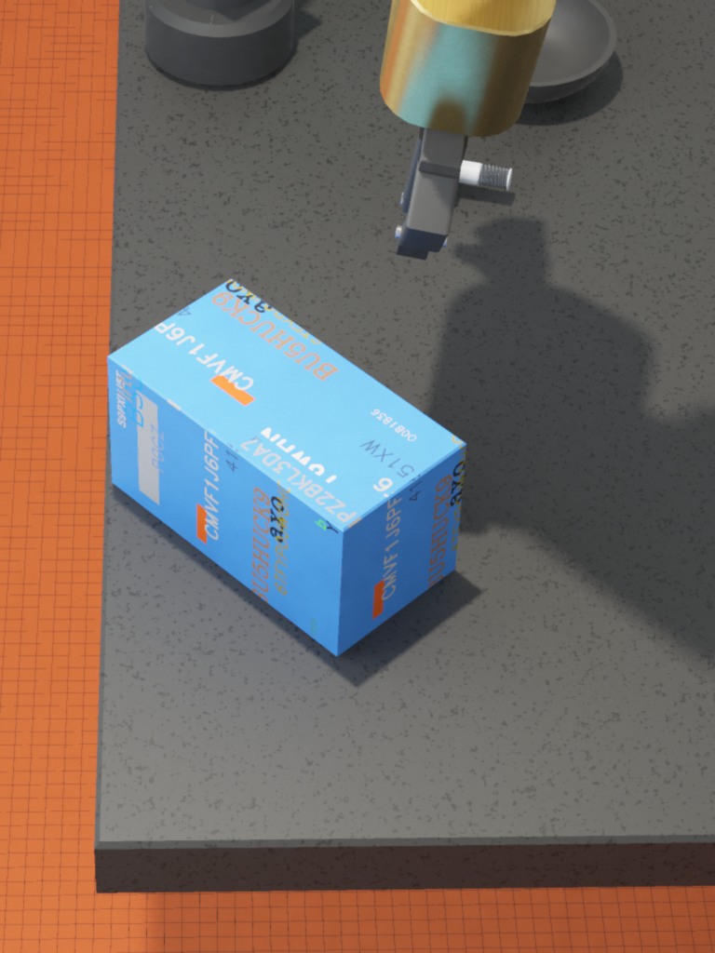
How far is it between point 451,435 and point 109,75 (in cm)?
142.6

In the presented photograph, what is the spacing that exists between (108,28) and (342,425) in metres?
1.474

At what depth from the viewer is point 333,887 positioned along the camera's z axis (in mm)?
1004

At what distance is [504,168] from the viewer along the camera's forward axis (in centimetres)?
122.4

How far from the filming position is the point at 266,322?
1.070 metres

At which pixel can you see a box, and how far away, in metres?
(285, 464), 1.017 metres

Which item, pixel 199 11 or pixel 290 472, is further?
pixel 199 11

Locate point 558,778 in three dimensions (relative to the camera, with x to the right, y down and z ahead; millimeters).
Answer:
(72, 109, 1009)

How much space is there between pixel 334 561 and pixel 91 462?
108.0 cm

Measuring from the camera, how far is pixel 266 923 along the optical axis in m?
1.791

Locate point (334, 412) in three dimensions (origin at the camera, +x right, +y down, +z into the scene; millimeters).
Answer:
(-8, -24, 1037)

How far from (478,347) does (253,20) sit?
0.203 m

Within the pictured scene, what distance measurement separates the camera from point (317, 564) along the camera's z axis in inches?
40.16

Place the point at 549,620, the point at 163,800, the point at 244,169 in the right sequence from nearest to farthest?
1. the point at 163,800
2. the point at 549,620
3. the point at 244,169

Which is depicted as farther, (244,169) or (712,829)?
(244,169)

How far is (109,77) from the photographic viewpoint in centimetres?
239.5

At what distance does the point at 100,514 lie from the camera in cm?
203.6

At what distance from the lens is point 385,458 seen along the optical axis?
3.351ft
